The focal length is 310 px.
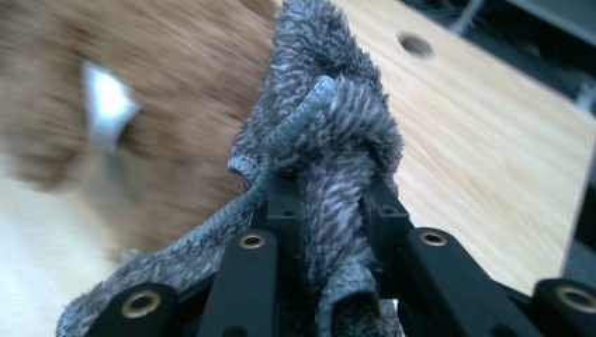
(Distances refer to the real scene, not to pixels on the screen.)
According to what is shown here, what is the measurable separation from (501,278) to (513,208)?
80 millimetres

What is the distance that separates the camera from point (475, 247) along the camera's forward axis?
0.862 ft

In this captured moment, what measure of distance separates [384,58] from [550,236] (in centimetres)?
26.6

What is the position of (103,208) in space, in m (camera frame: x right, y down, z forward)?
(-0.144, 0.030, 0.225)

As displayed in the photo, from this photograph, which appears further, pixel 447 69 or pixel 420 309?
pixel 447 69

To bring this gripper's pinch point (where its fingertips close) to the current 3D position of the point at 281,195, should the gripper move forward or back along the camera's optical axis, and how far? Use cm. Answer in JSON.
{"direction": "back", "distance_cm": 2.9}

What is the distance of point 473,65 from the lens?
426 mm

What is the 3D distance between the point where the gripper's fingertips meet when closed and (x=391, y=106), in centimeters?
26.5

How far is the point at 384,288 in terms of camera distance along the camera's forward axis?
0.08m

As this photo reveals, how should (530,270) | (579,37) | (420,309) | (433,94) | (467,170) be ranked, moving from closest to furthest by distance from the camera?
(420,309) → (530,270) → (467,170) → (433,94) → (579,37)

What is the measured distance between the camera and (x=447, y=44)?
44.4 centimetres

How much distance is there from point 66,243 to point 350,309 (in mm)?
217

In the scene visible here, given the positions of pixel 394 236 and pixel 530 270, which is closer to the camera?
pixel 394 236

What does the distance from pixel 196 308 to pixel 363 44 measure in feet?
1.33

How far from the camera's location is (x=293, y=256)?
7.6 centimetres

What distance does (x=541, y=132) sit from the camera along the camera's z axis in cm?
36.9

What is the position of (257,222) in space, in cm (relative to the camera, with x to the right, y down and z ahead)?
(-1.1, 1.5, 8.5)

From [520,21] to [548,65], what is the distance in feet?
0.92

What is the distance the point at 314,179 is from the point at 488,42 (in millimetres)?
1994

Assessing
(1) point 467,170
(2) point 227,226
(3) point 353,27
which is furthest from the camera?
(3) point 353,27

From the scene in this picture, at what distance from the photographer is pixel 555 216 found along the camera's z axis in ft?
0.98

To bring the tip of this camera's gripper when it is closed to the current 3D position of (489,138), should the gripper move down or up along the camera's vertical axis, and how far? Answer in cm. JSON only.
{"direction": "up", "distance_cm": 4.1}

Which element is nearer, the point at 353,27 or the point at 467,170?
the point at 467,170

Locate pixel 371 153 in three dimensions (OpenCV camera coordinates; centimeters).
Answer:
(2.3, -0.4, 9.4)

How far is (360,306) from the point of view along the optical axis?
0.07 metres

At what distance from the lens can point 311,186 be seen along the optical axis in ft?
0.28

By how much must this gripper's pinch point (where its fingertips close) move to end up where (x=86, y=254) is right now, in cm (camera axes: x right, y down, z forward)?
(-15.2, 5.2, 9.3)
